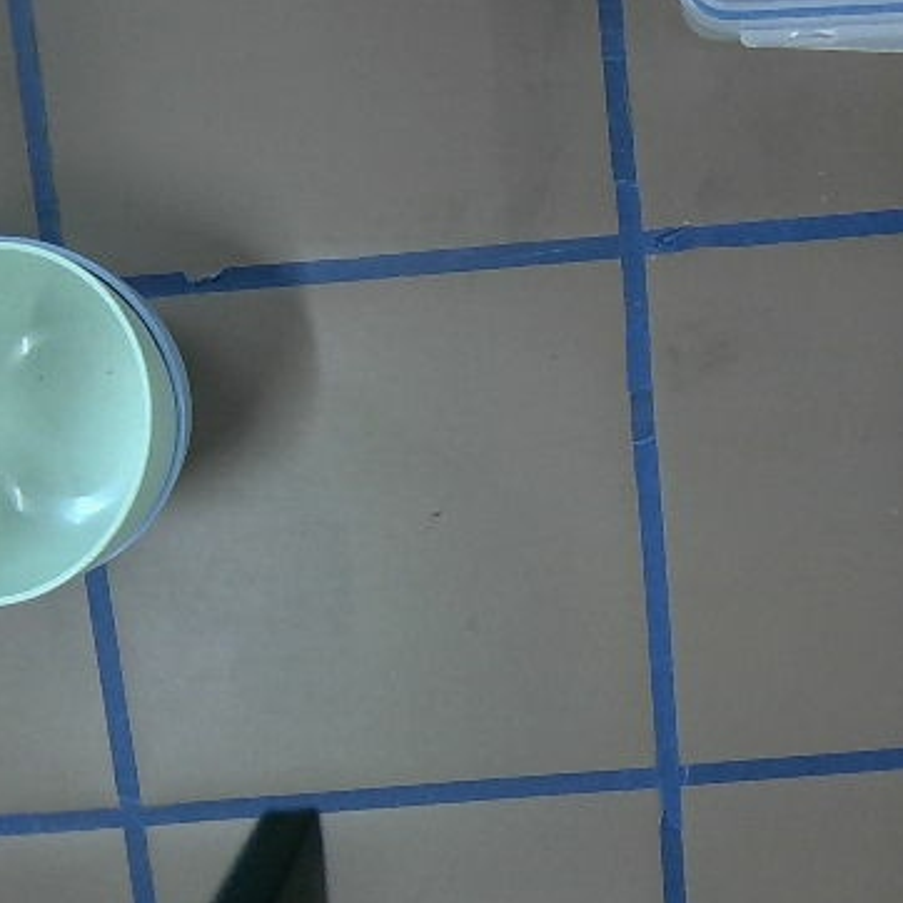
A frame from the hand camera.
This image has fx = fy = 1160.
In the end effector's own frame, reaching the green bowl at (x=11, y=405) takes a move of 25.6 cm to the left, 2.8 cm up and 32.9 cm forward.
